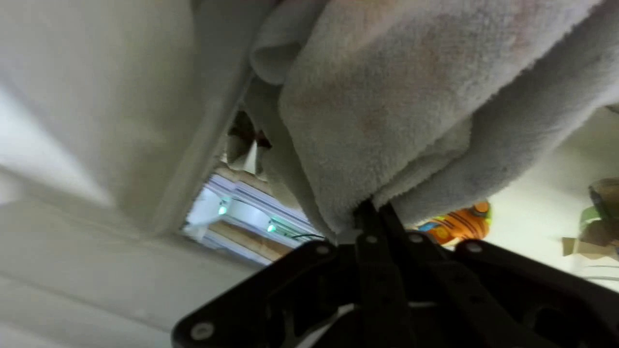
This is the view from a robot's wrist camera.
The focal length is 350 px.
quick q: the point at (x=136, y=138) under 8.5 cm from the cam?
nope
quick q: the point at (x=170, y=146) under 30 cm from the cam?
yep
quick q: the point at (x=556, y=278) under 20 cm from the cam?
yep
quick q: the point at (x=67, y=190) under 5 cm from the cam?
nope
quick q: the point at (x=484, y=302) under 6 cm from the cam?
nope
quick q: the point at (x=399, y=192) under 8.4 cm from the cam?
nope
